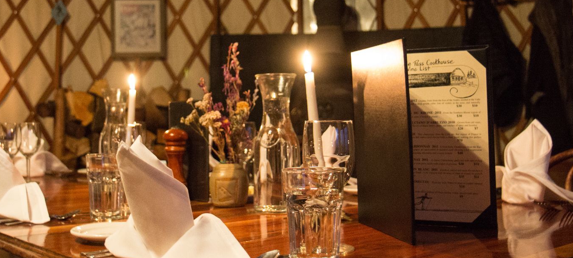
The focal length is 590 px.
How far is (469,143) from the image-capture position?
874 millimetres

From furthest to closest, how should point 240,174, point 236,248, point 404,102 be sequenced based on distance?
1. point 240,174
2. point 404,102
3. point 236,248

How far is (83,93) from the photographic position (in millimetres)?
4058

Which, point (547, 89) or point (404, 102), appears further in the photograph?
point (547, 89)

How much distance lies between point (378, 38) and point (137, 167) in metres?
3.64

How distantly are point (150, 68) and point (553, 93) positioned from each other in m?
2.75

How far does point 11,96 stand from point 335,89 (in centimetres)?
231

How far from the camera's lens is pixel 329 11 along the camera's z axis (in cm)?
401

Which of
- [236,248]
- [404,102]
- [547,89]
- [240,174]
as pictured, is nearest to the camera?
[236,248]

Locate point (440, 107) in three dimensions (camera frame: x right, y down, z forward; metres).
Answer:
(0.23, -0.03, 0.89)

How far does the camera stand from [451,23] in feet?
13.6

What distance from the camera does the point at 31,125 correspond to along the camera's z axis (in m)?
1.43

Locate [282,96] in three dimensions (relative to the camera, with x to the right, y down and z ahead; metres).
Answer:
(-0.01, -0.06, 1.06)

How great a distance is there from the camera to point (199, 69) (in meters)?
4.37

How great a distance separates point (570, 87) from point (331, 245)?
3.45 metres

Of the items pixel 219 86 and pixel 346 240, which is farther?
pixel 219 86

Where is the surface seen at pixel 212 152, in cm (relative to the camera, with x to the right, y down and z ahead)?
(-20, 6, 160)

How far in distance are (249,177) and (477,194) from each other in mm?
623

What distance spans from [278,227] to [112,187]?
30 centimetres

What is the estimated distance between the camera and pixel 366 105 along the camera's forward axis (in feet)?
2.81

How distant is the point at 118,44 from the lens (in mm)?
4299

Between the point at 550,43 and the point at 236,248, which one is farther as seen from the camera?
the point at 550,43

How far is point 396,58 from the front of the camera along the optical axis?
74cm
